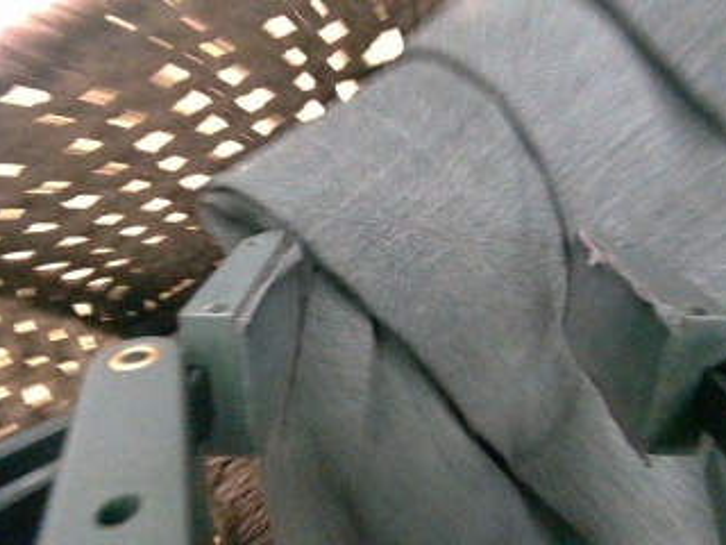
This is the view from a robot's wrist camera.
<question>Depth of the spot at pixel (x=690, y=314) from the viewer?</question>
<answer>69 mm.</answer>
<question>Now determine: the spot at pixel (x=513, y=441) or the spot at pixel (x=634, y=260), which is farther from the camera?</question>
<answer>The spot at pixel (x=513, y=441).</answer>
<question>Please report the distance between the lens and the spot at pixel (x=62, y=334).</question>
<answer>170 mm.</answer>
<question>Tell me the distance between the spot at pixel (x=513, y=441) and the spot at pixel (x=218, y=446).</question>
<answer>82 mm.</answer>
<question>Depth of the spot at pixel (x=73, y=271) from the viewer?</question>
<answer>164 mm.</answer>
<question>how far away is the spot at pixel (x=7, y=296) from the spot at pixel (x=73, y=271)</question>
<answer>18 mm.</answer>
